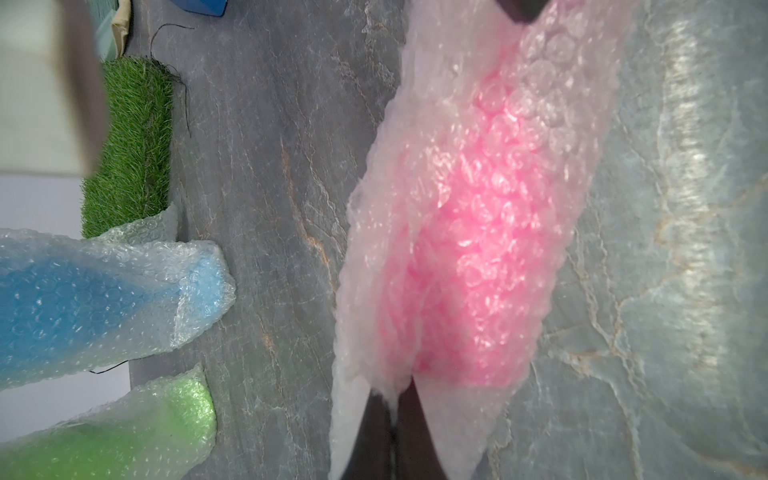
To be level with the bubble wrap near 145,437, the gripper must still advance 0.087 m.
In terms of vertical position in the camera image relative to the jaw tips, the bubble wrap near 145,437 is further down.
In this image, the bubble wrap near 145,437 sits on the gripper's left.
